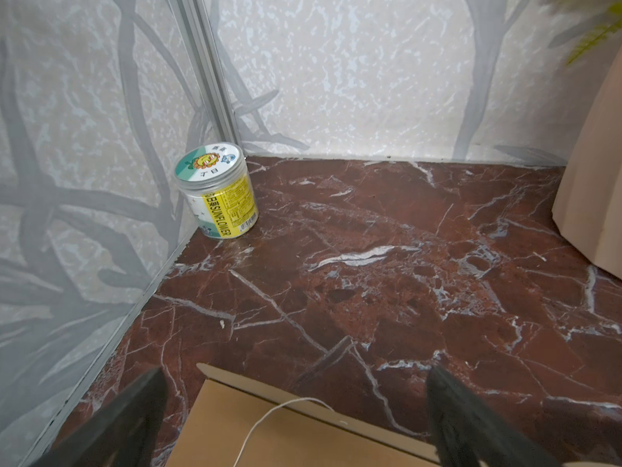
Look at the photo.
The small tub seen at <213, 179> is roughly 7.5 cm across.
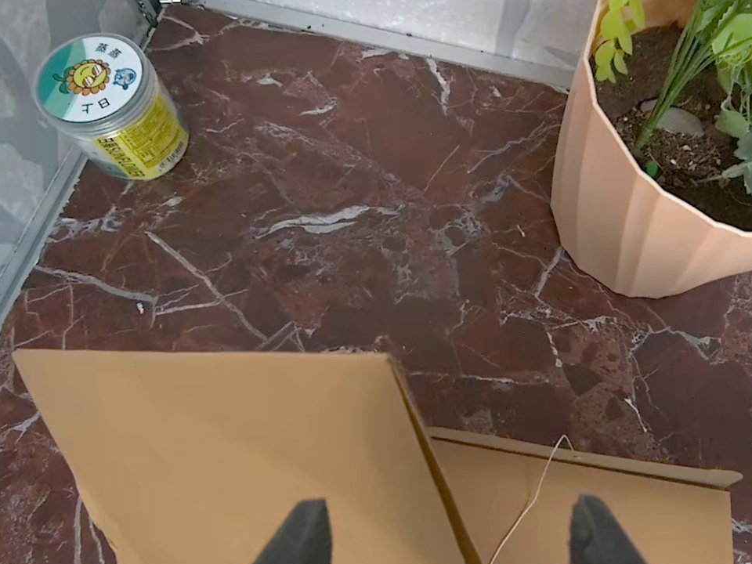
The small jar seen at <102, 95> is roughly 7.9 cm across.
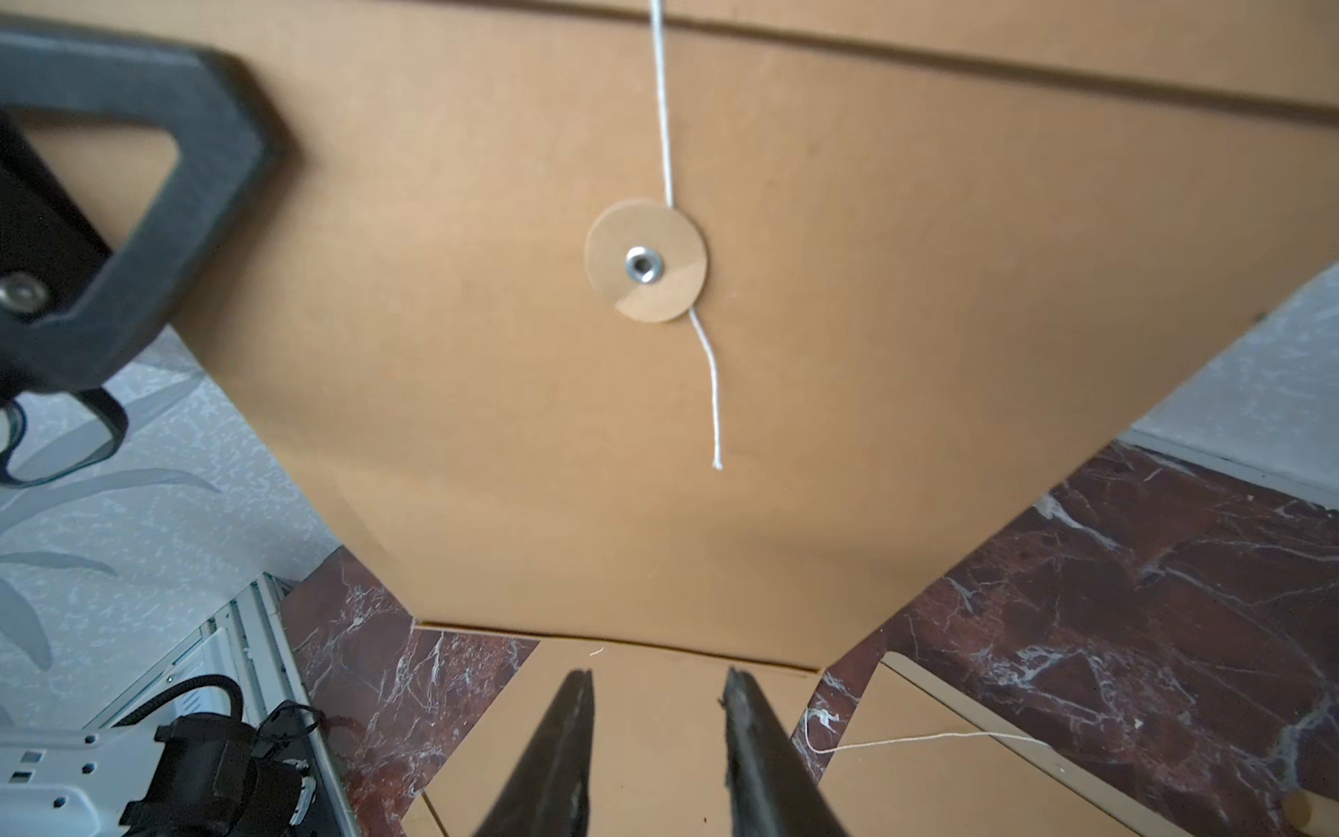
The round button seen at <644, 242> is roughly 2.4 cm across.
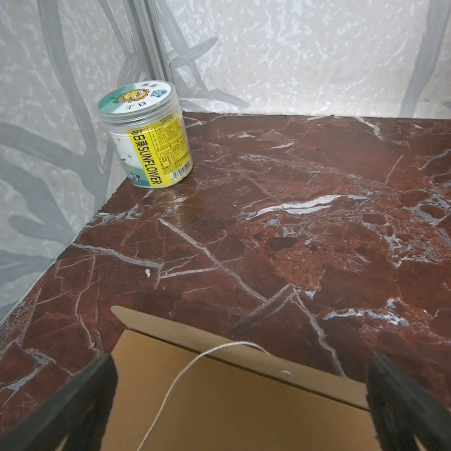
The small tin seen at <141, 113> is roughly 7.5 cm across.
